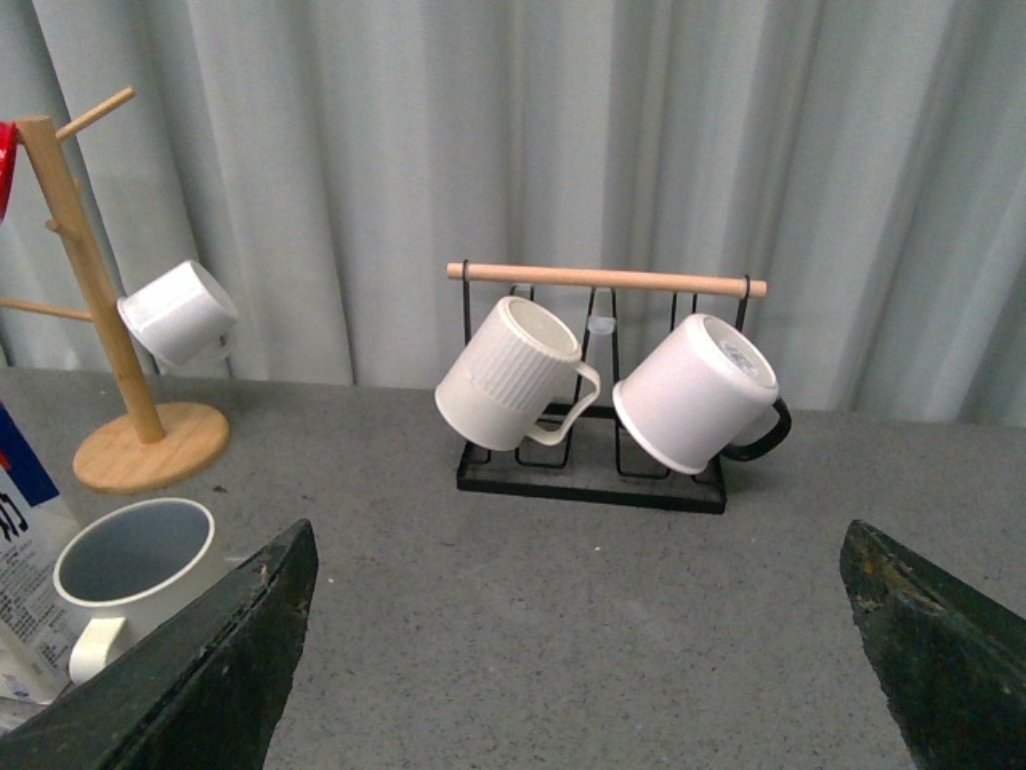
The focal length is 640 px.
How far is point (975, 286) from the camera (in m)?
0.577
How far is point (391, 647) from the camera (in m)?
0.410
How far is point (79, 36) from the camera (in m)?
0.521
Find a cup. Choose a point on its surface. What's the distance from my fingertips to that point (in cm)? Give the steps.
Where the fingertips would meet: at (564, 536), depth: about 10.0 cm
Cup: at (521, 356), depth: about 45.8 cm
Forward = object depth - fingertip depth = 45.8 - 10.0 = 35.8 cm
Right of the fingertips: about -0.2 cm
Down from the fingertips: about -4.8 cm
Straight-line distance = sqrt(forward^2 + right^2 + down^2) = sqrt(35.8^2 + (-0.2)^2 + (-4.8)^2) = 36.1 cm
